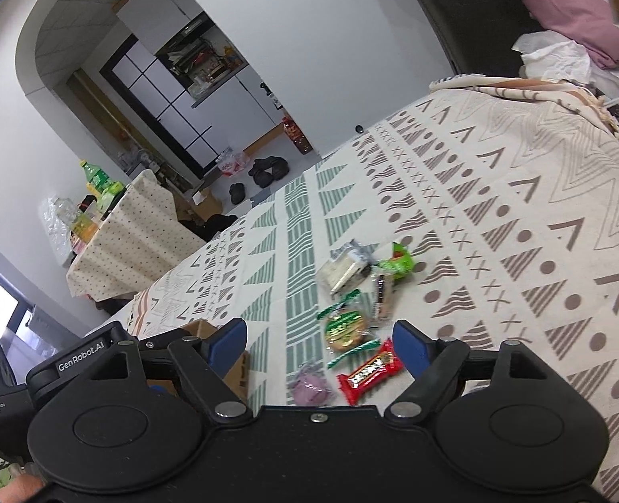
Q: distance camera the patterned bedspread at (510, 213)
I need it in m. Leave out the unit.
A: 0.27
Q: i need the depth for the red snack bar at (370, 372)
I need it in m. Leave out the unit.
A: 0.25
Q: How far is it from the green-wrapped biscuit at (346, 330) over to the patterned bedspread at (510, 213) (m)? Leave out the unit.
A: 0.22
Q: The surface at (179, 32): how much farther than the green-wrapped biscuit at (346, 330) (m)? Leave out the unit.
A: 1.66
